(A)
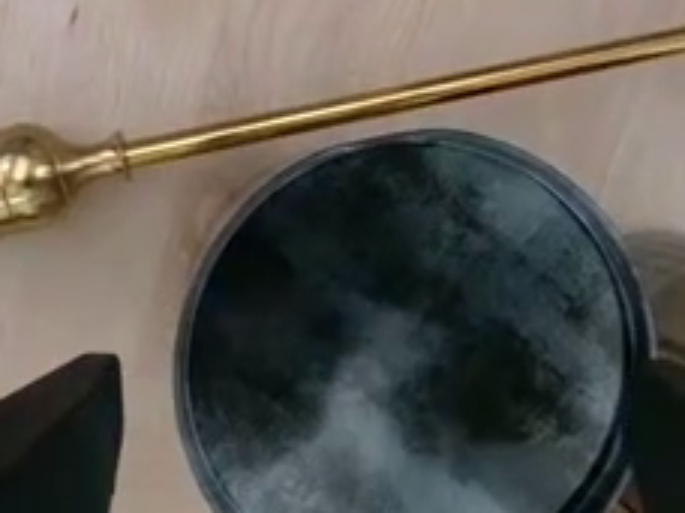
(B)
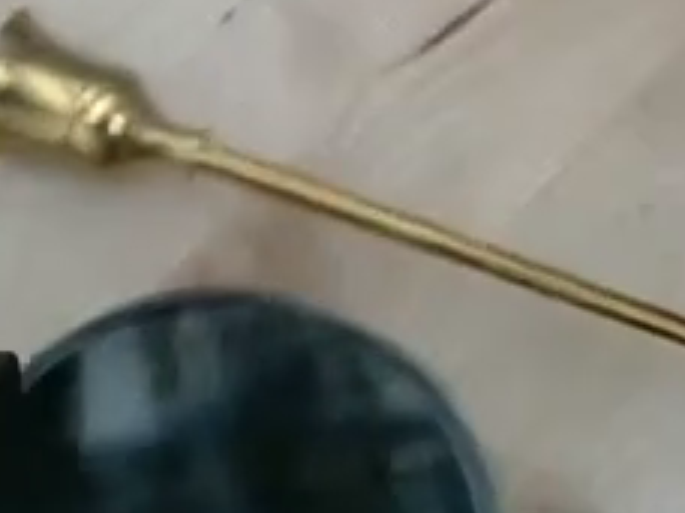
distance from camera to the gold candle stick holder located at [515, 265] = 23.2cm
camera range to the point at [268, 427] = 13.7cm
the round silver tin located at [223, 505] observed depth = 13.7cm
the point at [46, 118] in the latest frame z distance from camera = 19.0cm
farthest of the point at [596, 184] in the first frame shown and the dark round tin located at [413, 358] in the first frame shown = the point at [596, 184] in the first frame shown
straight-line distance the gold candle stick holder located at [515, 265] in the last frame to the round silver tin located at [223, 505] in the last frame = 11.6cm
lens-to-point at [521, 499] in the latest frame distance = 23.5cm
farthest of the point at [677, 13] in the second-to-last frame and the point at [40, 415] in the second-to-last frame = the point at [677, 13] in the second-to-last frame
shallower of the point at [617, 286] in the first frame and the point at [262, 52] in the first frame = the point at [617, 286] in the first frame
